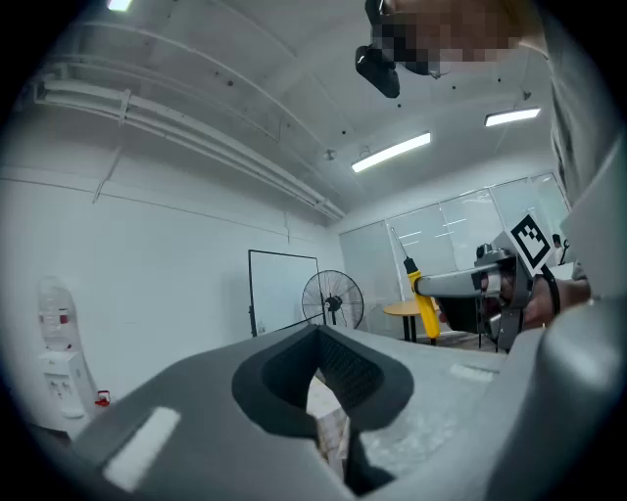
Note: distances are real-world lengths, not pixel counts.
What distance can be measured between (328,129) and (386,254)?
2.406 metres

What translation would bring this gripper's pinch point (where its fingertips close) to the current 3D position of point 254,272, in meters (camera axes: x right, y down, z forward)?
(-0.611, 0.161, 1.307)

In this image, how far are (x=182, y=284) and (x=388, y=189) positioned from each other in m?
3.455

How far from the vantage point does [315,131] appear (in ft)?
6.677

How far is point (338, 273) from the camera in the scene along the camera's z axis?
1571 millimetres

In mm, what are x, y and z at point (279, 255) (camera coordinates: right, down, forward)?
(-413, 55, 1737)

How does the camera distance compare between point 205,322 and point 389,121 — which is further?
point 389,121

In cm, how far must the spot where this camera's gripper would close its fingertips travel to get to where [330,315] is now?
170.1

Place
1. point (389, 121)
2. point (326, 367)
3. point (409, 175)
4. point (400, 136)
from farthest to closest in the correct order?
point (409, 175)
point (400, 136)
point (389, 121)
point (326, 367)

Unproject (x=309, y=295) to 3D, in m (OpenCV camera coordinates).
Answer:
(-0.062, 0.524, 1.722)

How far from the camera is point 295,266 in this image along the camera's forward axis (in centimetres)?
189.7

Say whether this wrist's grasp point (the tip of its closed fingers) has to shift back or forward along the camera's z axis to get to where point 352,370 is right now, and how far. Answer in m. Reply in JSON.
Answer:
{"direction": "back", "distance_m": 0.042}

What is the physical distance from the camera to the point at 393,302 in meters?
2.396

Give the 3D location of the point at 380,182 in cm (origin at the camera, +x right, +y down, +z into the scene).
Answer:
(136.2, -141.8, 273.0)

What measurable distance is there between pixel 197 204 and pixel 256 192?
3.007ft

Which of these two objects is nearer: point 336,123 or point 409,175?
point 336,123

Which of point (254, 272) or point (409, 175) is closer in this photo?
point (254, 272)

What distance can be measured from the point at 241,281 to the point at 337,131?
2.692m

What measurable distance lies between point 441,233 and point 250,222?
2969 millimetres

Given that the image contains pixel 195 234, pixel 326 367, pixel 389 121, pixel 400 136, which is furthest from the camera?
pixel 400 136

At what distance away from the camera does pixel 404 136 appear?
204.3cm

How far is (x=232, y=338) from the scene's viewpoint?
129.2cm

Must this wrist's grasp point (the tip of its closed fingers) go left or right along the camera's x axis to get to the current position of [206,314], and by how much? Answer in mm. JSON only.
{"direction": "left", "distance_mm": 1044}

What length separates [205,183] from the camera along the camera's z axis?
144.8 cm

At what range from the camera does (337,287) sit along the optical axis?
1577 mm

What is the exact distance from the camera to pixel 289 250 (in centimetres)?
229.3

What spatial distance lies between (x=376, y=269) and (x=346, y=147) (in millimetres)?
2344
